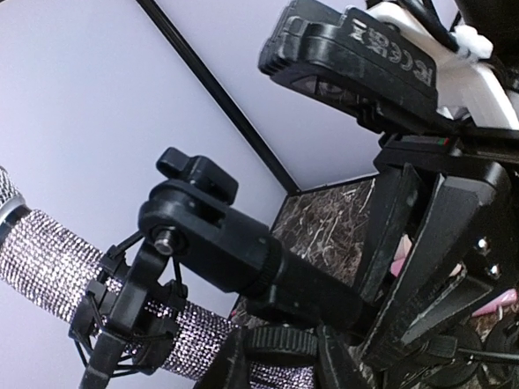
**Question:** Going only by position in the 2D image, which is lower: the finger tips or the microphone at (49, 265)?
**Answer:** the finger tips

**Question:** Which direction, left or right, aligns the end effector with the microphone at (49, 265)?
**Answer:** left

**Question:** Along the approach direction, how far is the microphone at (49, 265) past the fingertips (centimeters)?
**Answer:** 1.1 cm

